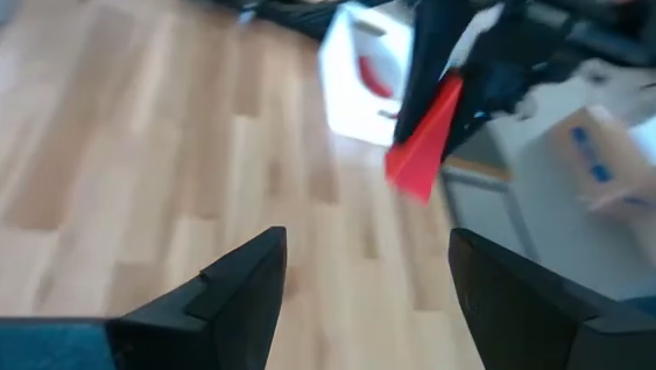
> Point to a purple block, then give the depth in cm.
This image doesn't seem to have a purple block in it.
> From the camera, how far is pixel (515, 169)? Tell me briefly.
I'd estimate 258.9 centimetres.
> At which pixel can you see a red block, and how far away, in cm?
(423, 140), 18.9 centimetres
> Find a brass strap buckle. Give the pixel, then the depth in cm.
I don't see the brass strap buckle anywhere in the frame.
